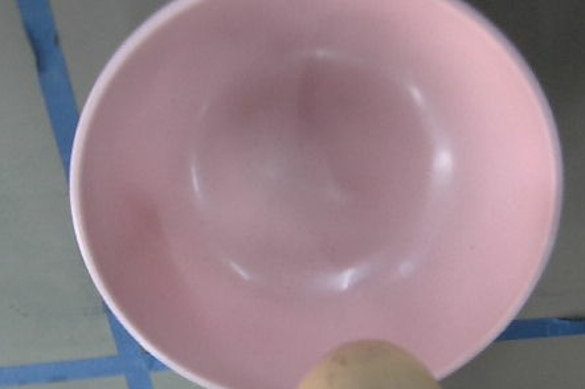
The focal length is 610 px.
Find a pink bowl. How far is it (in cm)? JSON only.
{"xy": [318, 154], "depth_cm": 23.7}
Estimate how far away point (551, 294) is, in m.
0.27
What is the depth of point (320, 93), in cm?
22.8
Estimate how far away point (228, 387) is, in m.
0.21
